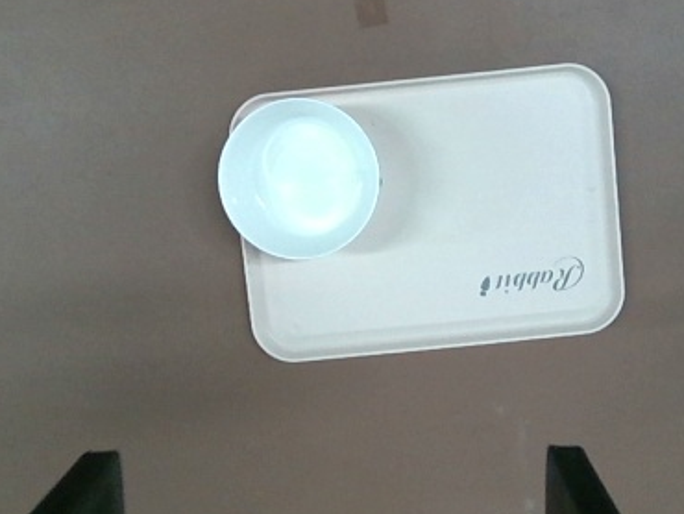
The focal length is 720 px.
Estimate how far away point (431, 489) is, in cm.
60.3
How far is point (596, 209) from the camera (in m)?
0.58
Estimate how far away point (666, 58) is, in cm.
57.5
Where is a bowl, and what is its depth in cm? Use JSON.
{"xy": [296, 169], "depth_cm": 56.7}
